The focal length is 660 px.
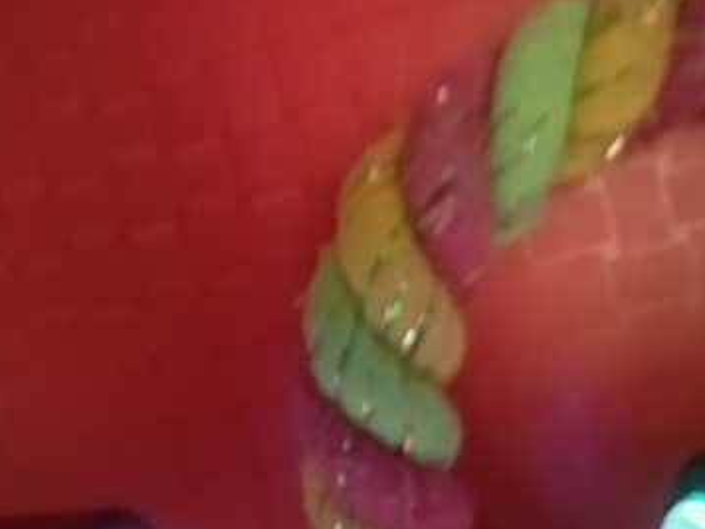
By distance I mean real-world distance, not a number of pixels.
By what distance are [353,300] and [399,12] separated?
1.44 inches

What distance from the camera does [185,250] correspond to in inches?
3.46

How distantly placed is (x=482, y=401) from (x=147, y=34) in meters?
0.06

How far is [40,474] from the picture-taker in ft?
0.30

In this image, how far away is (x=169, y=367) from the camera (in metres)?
0.09

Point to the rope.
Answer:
[418, 371]

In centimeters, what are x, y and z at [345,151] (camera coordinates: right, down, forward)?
(-0.1, -1.4, 8.4)

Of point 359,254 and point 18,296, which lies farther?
point 18,296

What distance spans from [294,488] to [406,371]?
0.087ft

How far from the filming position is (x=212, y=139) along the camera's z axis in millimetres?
87

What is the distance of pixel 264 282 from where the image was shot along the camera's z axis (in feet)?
0.28

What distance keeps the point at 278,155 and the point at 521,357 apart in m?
0.04

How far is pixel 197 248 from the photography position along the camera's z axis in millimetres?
88

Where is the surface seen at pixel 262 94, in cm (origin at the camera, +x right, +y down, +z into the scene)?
(-1.1, -2.1, 8.6)

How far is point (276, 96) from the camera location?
85mm

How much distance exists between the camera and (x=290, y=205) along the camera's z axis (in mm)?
85
